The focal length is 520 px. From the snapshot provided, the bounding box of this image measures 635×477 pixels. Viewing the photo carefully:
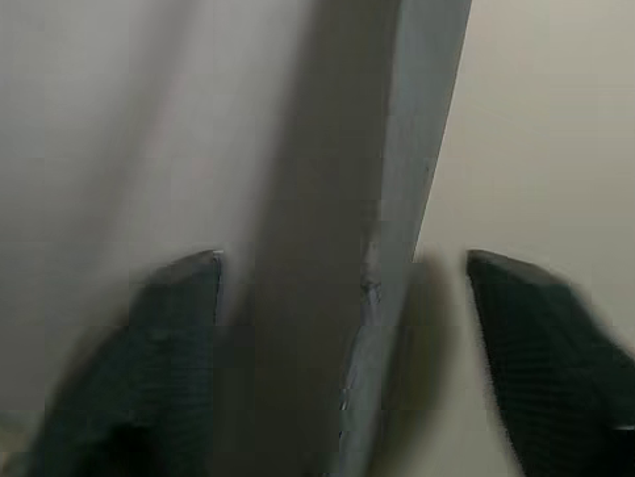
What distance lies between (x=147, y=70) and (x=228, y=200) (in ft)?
0.129

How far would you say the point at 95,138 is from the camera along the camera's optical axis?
0.380 feet

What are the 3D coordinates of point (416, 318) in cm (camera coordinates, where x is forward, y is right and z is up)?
(10.1, 1.9, -1.5)

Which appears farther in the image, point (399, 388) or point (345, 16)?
point (345, 16)

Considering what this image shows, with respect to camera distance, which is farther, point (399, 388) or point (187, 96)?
point (187, 96)

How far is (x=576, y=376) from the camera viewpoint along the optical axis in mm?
69

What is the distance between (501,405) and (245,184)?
2.63 inches

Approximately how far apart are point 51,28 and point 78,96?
0.060 feet

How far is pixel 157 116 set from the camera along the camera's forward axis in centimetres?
12.0

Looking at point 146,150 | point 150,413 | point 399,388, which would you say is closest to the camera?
point 150,413

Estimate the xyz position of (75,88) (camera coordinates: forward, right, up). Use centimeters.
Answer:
(11.7, -5.6, 3.5)

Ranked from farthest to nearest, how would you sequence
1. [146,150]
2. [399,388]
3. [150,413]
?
[146,150] > [399,388] > [150,413]

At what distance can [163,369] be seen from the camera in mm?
65

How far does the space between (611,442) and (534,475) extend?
0.016 metres

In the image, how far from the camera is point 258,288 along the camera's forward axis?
0.350 feet

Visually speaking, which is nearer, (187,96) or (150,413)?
(150,413)

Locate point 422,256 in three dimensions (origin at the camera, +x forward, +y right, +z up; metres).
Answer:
(0.104, 0.021, -0.004)

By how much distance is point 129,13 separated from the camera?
4.86 inches

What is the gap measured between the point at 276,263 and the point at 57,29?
0.077 metres

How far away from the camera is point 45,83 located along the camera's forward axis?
0.115 m

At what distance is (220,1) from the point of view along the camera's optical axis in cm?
12.8

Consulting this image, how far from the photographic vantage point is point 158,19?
125mm
